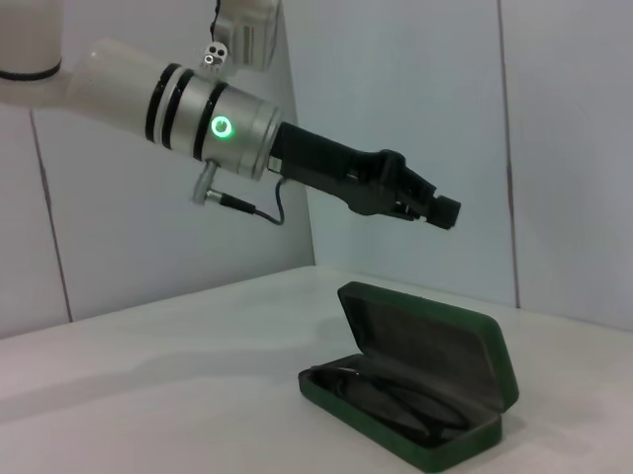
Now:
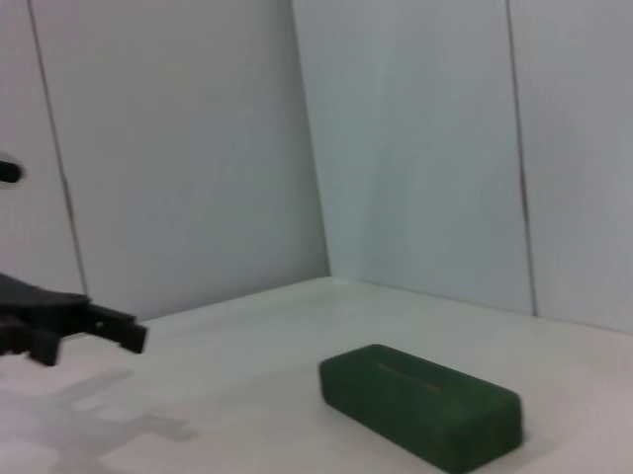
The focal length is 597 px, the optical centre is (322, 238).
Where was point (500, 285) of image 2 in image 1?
[484, 278]
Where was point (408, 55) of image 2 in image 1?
[395, 43]
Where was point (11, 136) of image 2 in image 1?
out of view
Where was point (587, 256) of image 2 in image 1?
[571, 249]
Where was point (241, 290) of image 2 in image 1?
[224, 280]
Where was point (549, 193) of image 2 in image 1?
[534, 185]
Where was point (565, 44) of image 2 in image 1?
[552, 34]
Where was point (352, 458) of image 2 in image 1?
[329, 455]
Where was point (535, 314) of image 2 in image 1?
[518, 306]
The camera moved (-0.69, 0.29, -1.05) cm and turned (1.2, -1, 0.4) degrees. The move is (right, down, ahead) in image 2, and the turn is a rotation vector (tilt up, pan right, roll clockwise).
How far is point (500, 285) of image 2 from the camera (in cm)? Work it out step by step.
In image 1: (484, 278)
Lens distortion: small
Without the rotation = (484, 278) rotated by (-1.2, 1, -0.4) degrees = (496, 290)
Disparity in y = 290 - 285 = 5 px, too small to triangulate
Estimated depth ≈ 67.1 cm
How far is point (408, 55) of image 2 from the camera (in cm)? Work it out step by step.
In image 1: (395, 43)
Lens distortion: small
Without the rotation = (395, 43) rotated by (-1.2, 1, -0.4) degrees = (404, 56)
Disparity in x = 404 - 408 = -4 px, too small to triangulate
Estimated depth ≈ 72.2 cm
